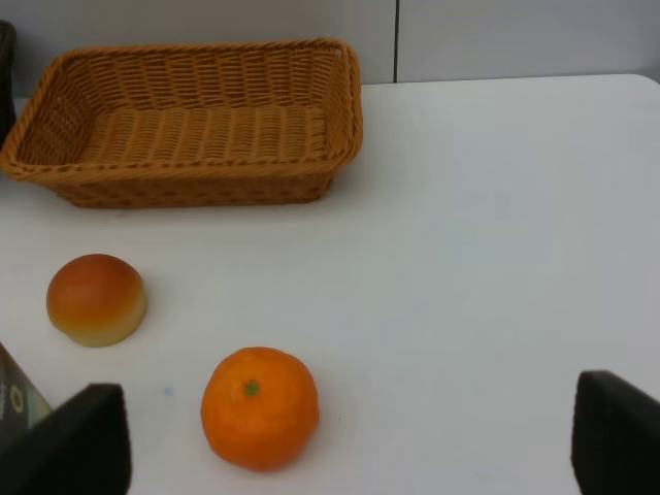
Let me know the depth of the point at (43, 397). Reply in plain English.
0.432 meters or so.
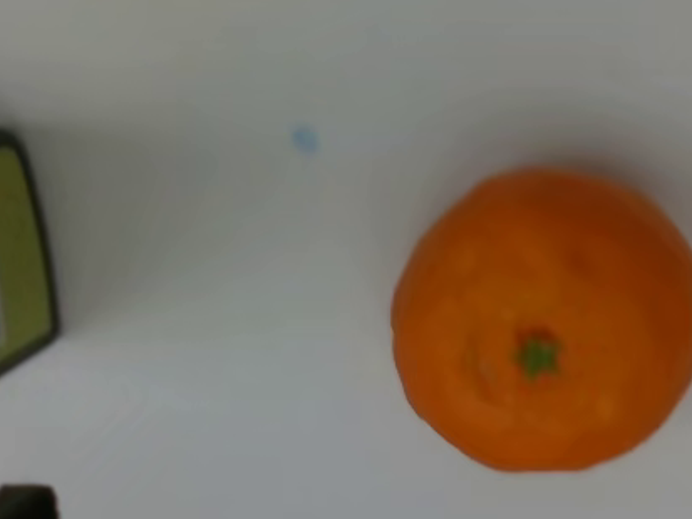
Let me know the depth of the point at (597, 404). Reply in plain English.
0.227 meters or so.
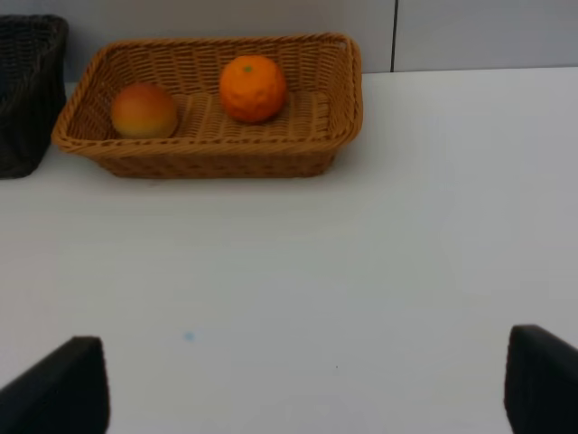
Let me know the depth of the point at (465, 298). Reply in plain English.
0.444 meters or so.
